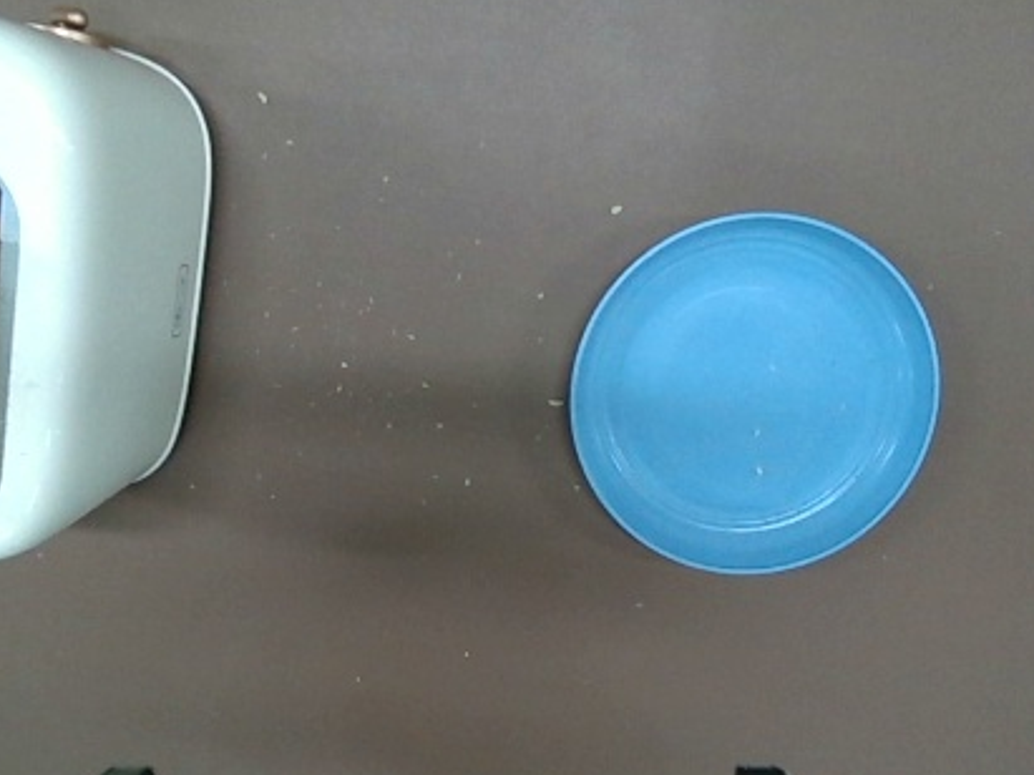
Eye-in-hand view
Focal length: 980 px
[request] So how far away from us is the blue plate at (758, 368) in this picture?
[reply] 21.2 inches
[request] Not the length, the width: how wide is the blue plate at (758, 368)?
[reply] 7.7 inches
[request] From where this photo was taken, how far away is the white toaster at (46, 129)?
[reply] 14.3 inches
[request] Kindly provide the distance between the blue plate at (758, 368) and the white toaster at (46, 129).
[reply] 14.4 inches
